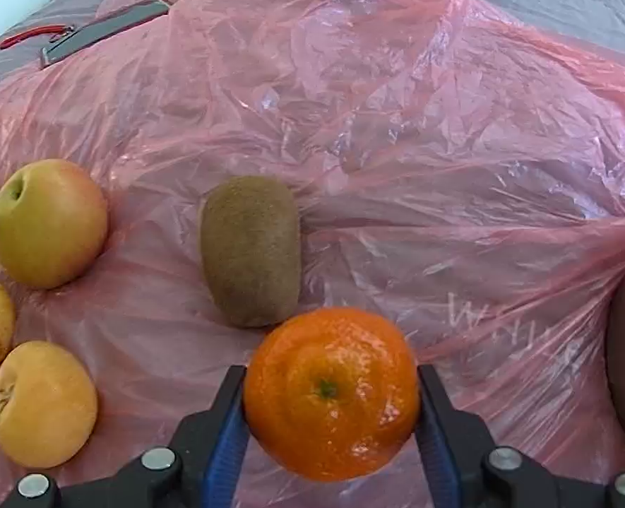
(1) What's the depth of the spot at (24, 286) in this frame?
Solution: 198 millimetres.
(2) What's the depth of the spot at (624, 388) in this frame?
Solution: 150 millimetres.
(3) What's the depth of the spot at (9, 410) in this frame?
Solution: 131 millimetres.
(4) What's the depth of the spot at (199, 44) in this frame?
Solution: 290 millimetres.
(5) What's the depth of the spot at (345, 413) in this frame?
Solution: 93 millimetres.
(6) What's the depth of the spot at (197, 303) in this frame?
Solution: 186 millimetres.
